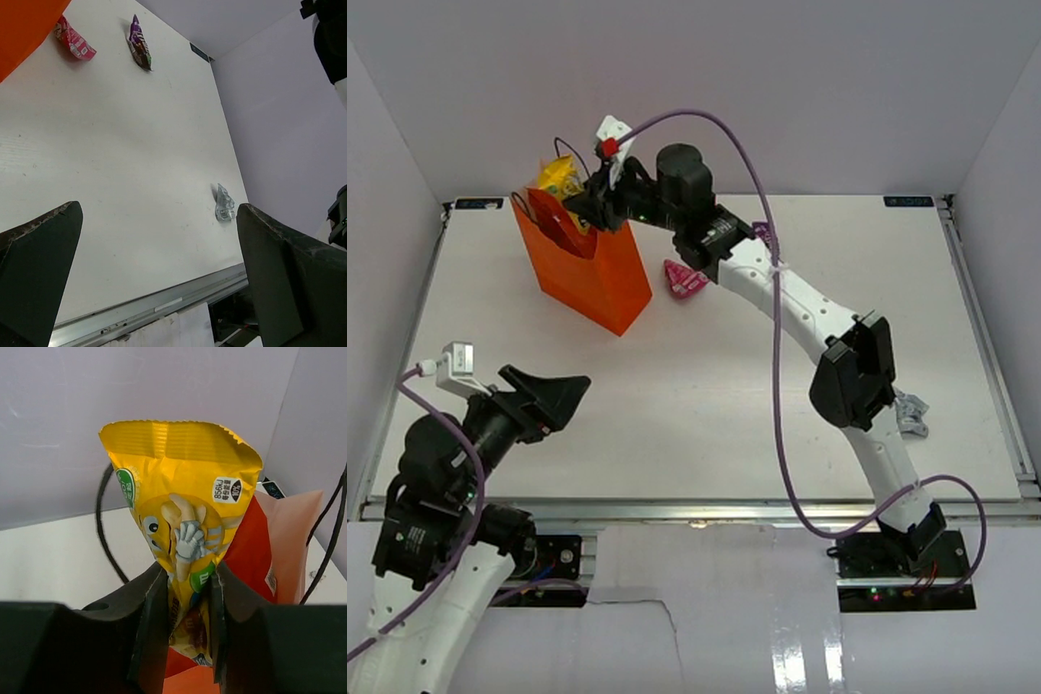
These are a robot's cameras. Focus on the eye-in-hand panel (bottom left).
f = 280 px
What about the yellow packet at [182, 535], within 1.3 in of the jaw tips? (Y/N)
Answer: N
